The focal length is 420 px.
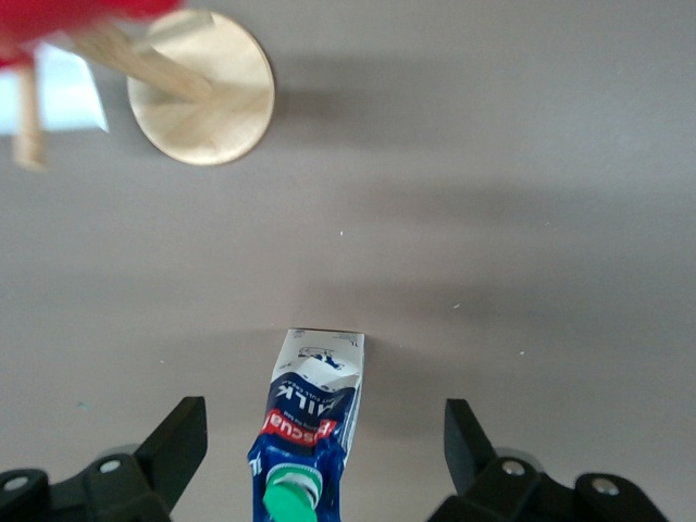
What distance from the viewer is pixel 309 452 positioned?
243 mm

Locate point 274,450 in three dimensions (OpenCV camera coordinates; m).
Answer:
(-0.044, 0.105, 0.238)

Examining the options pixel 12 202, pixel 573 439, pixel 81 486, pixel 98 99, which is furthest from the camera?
pixel 573 439

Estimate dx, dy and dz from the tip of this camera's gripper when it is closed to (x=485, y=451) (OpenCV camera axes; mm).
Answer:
(47, -11, -48)

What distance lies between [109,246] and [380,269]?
0.26 meters

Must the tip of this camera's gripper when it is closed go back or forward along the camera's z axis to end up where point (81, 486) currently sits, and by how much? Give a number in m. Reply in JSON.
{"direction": "back", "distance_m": 0.063}

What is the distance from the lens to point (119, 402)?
1.452ft

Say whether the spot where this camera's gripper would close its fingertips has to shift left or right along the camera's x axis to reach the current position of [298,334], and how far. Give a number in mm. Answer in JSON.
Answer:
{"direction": "left", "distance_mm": 40}

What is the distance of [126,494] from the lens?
0.09 metres

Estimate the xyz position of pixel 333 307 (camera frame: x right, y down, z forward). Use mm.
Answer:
(-18, 40, 412)

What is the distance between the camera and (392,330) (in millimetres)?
416

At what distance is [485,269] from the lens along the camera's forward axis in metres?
0.40

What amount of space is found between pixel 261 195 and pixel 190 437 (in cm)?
28.0

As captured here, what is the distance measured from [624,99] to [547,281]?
0.17 metres

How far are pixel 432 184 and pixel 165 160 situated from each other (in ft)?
0.80

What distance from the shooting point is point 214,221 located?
39.6 cm

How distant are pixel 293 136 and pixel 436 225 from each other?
154mm

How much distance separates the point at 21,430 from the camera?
0.45 m

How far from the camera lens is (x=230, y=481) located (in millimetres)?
461

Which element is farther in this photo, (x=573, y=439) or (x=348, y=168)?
(x=573, y=439)

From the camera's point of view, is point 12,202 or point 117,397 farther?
point 117,397

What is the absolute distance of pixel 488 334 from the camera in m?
0.41

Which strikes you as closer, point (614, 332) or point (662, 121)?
point (662, 121)

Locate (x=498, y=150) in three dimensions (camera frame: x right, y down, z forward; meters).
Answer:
(0.132, -0.103, 0.375)

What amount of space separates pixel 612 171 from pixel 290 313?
1.069 feet

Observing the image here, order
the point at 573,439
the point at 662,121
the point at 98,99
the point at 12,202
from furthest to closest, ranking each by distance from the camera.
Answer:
the point at 573,439
the point at 12,202
the point at 662,121
the point at 98,99

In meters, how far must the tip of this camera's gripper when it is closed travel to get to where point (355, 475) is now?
0.34
